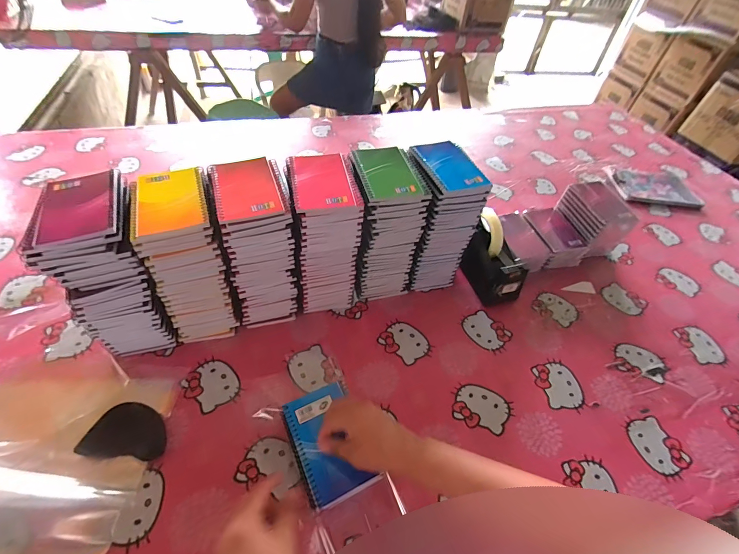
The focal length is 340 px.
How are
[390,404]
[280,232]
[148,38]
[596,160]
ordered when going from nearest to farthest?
[280,232] < [390,404] < [596,160] < [148,38]

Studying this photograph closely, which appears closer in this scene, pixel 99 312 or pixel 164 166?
pixel 99 312

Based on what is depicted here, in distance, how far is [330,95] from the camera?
5.753 feet

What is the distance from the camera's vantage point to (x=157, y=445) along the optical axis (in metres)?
0.467

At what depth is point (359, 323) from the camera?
622 millimetres

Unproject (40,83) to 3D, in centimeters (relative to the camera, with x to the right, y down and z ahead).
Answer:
(-159.8, -94.0, 166.4)

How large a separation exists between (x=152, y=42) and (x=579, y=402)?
2048mm

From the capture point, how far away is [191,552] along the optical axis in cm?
40.4

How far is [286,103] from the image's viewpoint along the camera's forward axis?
1810 mm

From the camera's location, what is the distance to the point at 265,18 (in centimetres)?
181.1

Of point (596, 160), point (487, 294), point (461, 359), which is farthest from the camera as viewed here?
point (596, 160)

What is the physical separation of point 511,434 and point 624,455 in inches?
6.71

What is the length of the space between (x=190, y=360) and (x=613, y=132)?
1464 millimetres

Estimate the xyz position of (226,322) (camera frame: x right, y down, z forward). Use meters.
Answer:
(-0.237, 0.075, 0.567)

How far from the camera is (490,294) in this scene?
65.0 cm

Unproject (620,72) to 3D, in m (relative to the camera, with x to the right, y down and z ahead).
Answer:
(1.520, -1.240, 2.075)

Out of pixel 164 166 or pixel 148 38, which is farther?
pixel 148 38

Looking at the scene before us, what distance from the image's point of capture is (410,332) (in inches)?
24.17

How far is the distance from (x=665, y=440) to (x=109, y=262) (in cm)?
83.7

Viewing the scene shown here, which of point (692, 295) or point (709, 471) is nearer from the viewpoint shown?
point (709, 471)

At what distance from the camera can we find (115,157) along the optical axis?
0.892m

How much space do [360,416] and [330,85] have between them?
5.685 ft

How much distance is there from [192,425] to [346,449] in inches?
9.82
